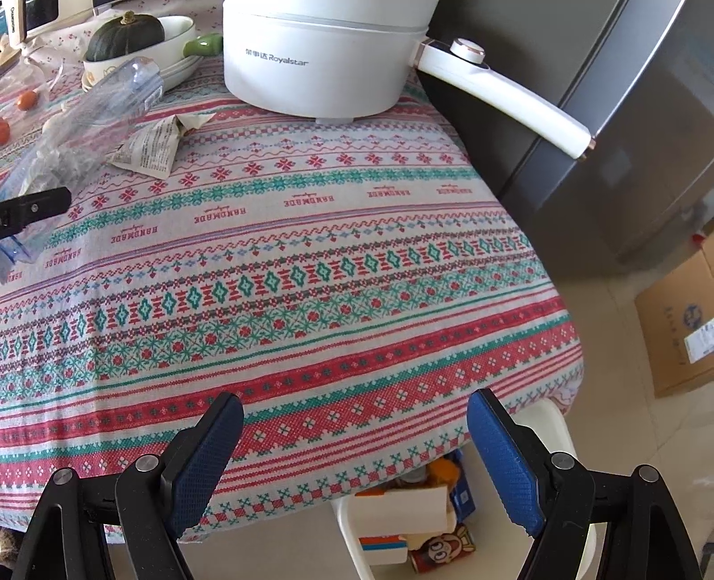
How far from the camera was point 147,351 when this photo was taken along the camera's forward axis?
0.532 ft

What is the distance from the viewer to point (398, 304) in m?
0.214

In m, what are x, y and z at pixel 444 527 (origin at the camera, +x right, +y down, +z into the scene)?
(0.108, 0.287, 0.302)

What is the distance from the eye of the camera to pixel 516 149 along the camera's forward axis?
37.2 centimetres

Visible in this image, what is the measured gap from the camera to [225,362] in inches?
6.77

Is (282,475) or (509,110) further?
(509,110)

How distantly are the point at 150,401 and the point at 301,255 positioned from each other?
0.460 ft

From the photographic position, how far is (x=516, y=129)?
1.179 feet

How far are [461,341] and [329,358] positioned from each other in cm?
9.3

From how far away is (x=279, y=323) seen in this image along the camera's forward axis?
191 millimetres

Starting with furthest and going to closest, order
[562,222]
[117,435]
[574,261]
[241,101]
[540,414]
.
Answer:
[574,261] > [562,222] > [241,101] > [540,414] > [117,435]

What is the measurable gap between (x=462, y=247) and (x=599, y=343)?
62.3 centimetres

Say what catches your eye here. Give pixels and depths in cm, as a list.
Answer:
- printed wrapper (150, 144): 21.2 cm
- white bin (553, 427): 24.5 cm

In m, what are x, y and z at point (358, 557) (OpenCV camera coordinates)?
(0.000, 0.187, 0.168)

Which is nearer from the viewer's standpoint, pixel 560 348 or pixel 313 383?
pixel 313 383

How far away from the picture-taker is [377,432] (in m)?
0.171

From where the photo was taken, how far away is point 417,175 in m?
0.288

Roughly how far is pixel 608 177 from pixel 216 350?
0.514m
